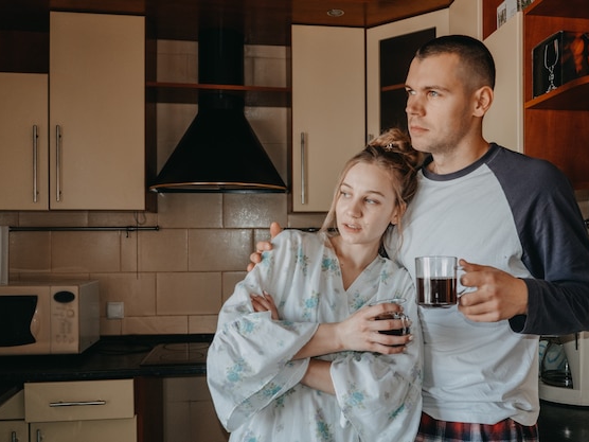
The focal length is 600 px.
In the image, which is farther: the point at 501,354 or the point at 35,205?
the point at 35,205

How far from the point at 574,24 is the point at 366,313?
1.45 metres

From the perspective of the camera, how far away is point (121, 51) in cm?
271

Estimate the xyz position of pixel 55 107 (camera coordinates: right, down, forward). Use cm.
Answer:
(-107, -51, 268)

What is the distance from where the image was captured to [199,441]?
3027 mm

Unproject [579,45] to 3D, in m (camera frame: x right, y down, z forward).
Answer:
(0.88, -0.54, 1.83)

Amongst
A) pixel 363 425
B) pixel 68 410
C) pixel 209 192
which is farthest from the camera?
pixel 209 192

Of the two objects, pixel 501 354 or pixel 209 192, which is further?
pixel 209 192

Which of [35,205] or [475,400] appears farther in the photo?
[35,205]

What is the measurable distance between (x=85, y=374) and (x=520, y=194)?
183 cm

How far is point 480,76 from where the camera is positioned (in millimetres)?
1476

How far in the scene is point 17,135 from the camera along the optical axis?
2670 mm

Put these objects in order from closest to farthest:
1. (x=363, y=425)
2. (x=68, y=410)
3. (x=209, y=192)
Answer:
1. (x=363, y=425)
2. (x=68, y=410)
3. (x=209, y=192)

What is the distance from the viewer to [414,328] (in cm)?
133

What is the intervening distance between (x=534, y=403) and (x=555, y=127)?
1.00 m

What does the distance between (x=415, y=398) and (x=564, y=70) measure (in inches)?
45.5

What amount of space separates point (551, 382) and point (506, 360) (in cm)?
88

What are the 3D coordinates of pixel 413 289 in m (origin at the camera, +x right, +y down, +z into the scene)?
(0.29, 0.16, 1.42)

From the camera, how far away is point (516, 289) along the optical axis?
1.16 m

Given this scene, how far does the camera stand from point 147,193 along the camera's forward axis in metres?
2.80

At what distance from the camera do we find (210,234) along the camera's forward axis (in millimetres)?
3085

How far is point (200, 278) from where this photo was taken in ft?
10.1

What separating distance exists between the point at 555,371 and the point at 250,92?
5.88ft
